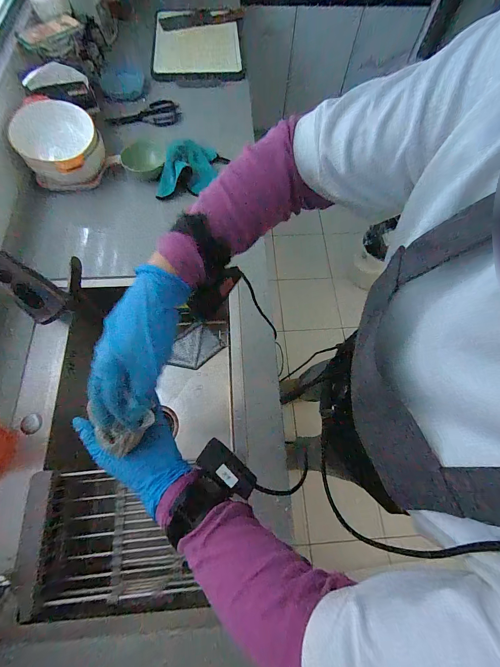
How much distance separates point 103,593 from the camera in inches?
19.52

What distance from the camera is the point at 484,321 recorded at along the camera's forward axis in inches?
7.00

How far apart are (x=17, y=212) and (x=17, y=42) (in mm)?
393

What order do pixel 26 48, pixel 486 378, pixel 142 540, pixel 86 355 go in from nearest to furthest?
pixel 486 378 → pixel 142 540 → pixel 86 355 → pixel 26 48

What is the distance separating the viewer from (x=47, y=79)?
2.247 feet

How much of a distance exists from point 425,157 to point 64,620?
30.08 inches

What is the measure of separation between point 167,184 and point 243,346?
472mm

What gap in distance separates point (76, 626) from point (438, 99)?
0.79 meters

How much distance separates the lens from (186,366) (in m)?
0.81

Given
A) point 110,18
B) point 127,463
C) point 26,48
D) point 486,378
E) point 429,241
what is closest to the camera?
point 486,378

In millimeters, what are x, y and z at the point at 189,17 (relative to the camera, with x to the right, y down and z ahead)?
(-218, -1142, 1054)

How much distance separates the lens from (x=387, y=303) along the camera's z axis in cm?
27.3

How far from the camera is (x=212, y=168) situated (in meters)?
0.79

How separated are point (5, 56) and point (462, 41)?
1016mm

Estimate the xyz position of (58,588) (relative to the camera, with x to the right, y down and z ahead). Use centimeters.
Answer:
(-32.0, 42.6, 48.6)

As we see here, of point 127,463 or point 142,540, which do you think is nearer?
point 127,463

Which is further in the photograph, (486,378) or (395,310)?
(395,310)

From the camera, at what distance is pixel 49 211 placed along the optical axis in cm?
77.3

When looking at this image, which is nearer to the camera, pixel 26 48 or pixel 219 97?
pixel 26 48

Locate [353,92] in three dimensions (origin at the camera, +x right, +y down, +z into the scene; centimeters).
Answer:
(9.1, -21.1, 25.6)

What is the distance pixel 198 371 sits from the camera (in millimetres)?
808

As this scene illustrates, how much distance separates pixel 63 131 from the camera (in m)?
0.72

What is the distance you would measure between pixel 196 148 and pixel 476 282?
2.649 feet
